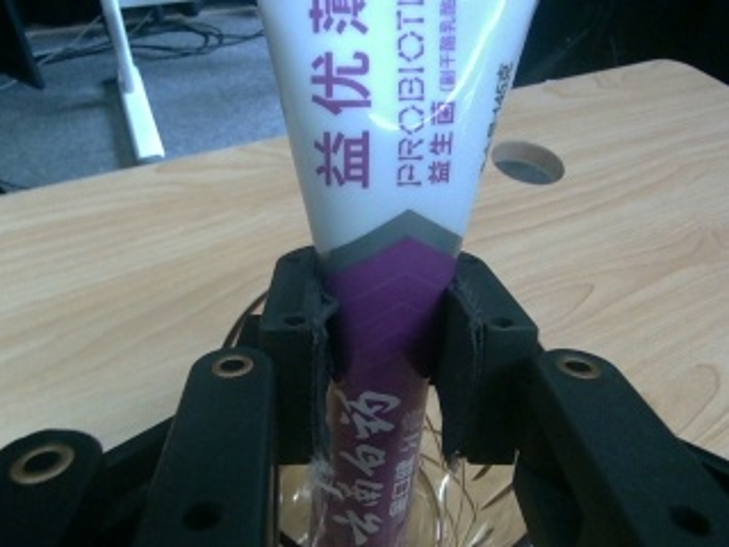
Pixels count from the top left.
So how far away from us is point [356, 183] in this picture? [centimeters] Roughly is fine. 8 cm.
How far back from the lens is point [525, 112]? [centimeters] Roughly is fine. 39 cm.
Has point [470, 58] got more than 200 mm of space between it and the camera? No.
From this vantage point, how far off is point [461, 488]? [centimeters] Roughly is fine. 19 cm.
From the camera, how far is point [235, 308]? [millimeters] 239 mm.
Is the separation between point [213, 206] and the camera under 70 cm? Yes.
